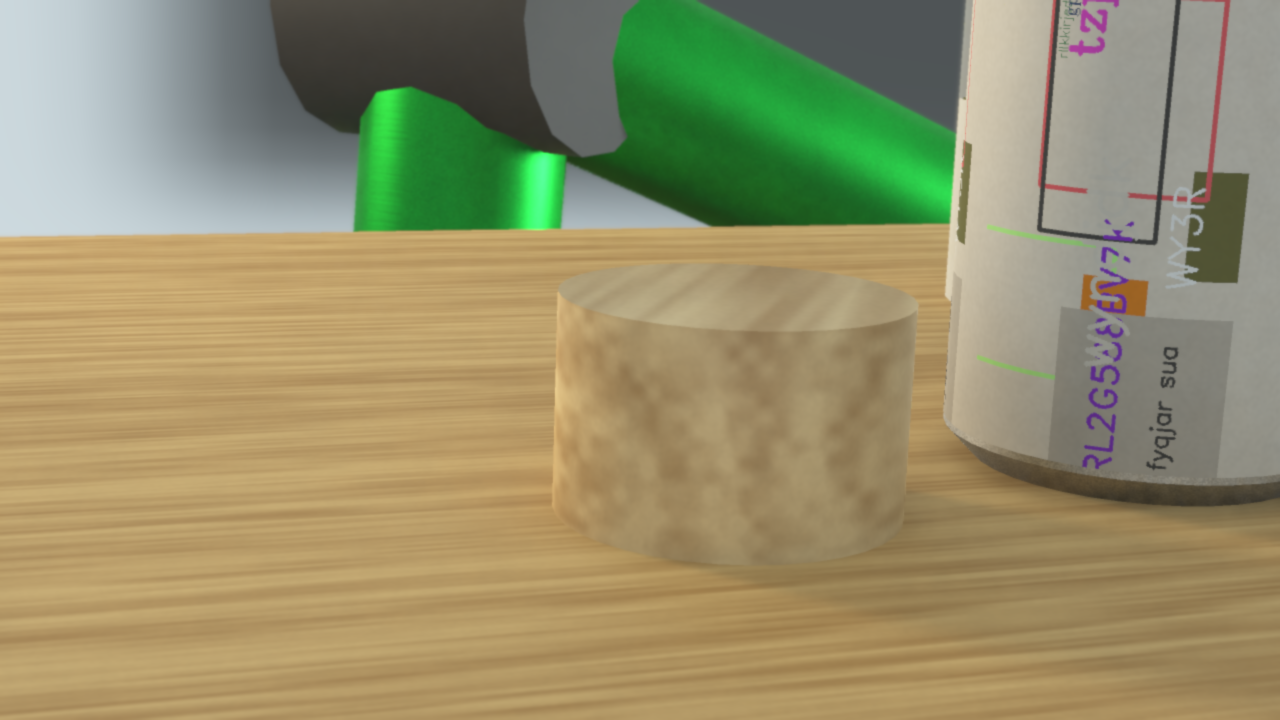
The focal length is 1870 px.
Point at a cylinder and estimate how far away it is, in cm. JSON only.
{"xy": [732, 411], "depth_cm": 20.6}
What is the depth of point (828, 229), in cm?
46.2
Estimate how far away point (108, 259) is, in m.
0.385
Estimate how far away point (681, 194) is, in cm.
59.0
